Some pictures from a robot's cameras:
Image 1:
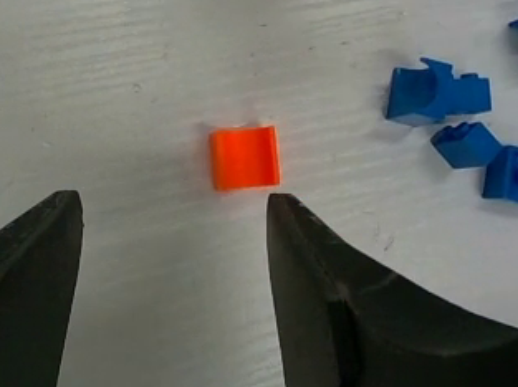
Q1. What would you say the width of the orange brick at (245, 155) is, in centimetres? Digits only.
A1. 1.9

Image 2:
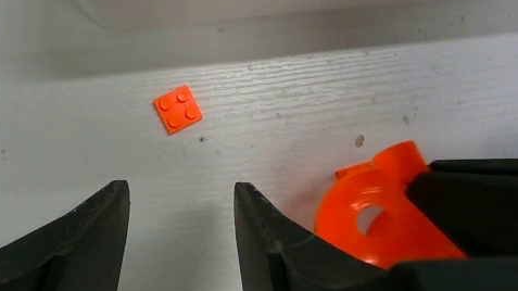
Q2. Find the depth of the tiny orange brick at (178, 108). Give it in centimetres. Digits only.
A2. 17.9

